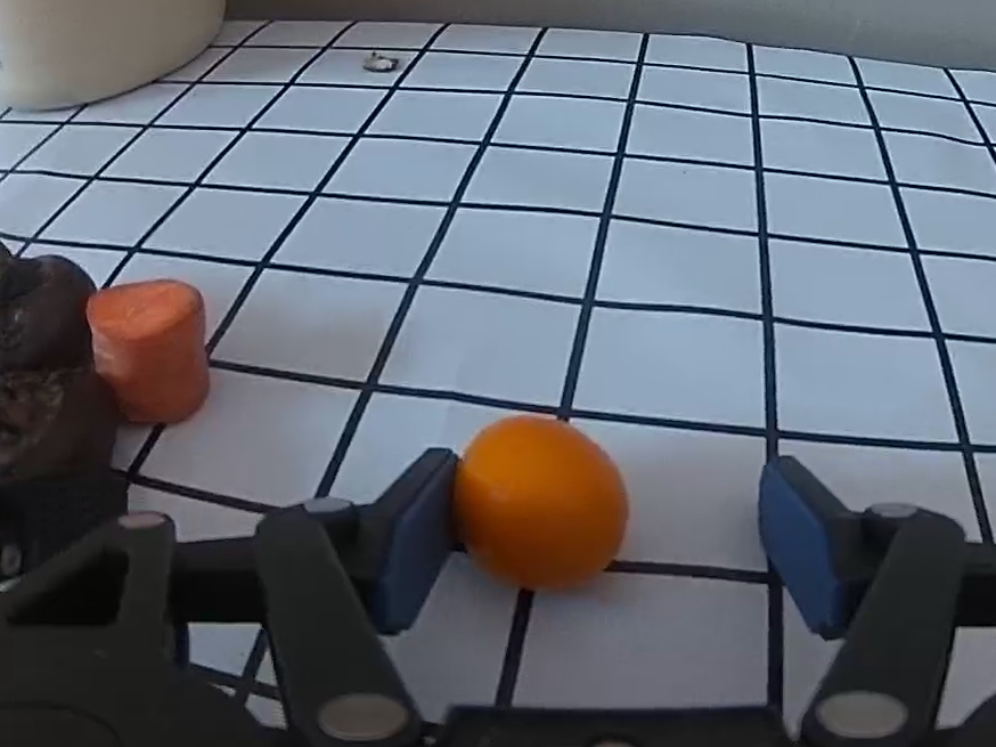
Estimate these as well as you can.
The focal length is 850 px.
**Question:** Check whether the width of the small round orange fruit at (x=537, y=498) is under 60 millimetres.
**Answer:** yes

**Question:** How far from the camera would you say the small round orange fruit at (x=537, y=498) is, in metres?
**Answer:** 0.128 metres

